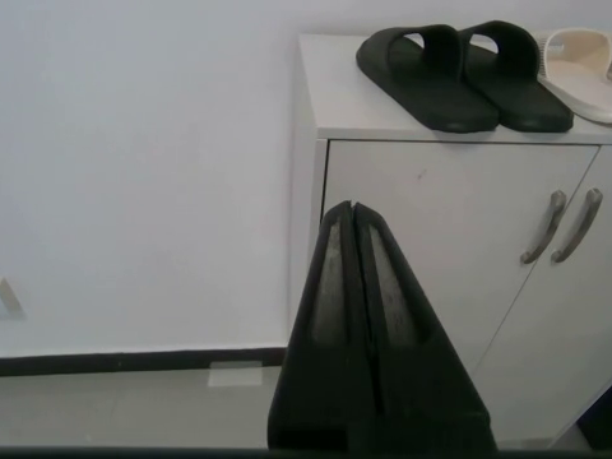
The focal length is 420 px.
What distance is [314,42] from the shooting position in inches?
16.02

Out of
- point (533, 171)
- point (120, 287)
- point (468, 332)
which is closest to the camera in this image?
point (533, 171)

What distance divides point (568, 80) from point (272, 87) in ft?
0.972

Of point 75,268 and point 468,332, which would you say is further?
point 75,268

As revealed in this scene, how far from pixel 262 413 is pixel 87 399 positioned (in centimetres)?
30.6

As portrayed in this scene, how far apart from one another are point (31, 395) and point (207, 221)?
1.569 ft

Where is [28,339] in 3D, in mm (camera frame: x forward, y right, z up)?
(707, -465, -185)

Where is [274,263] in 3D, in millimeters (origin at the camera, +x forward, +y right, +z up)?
(639, -47, -52)

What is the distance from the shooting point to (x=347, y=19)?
0.454m

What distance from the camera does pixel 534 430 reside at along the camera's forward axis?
61.4 centimetres

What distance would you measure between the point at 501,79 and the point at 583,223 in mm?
130

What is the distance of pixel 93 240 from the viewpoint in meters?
0.593

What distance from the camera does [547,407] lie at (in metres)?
0.559

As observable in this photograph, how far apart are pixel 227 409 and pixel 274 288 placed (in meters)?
0.249

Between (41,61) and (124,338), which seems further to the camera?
(124,338)

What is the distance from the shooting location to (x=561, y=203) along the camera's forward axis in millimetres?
305

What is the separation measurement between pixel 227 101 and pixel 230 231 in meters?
0.186

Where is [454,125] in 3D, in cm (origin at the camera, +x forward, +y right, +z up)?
(25.5, 9.2, 6.4)

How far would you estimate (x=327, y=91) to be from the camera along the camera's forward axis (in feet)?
0.982

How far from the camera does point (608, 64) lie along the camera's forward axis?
340 millimetres

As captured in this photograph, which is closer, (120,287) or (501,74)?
(501,74)

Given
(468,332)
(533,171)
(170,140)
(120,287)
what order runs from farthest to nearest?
(120,287)
(170,140)
(468,332)
(533,171)

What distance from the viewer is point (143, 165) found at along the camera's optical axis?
531 mm
